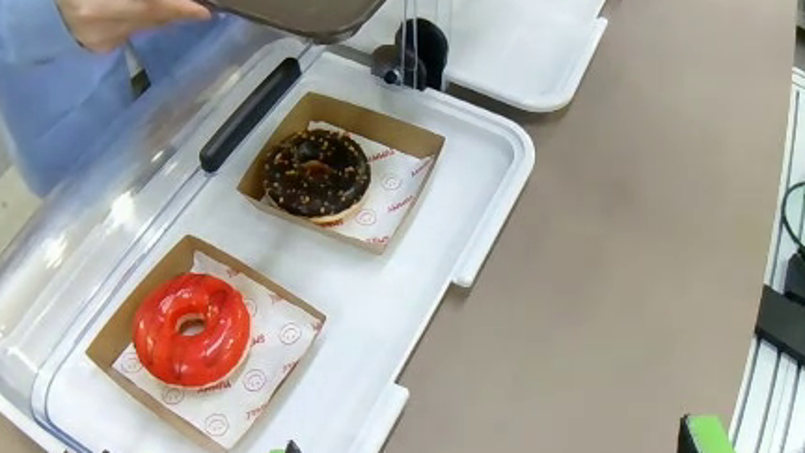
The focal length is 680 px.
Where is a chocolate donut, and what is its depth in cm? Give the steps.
Location: (315, 174)
Endpoints: (263, 175), (369, 175)
Size in pixels = 369 − 263 = 106 px
Actual size ≈ 9.1 cm
Distance from the camera = focal length × actual size / size in pixels = 680 × 9.1 / 106 = 58.4 cm
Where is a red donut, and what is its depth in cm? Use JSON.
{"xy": [187, 358], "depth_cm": 46.5}
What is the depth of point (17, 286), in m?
0.344
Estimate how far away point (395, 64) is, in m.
0.615
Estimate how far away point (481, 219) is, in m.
0.566
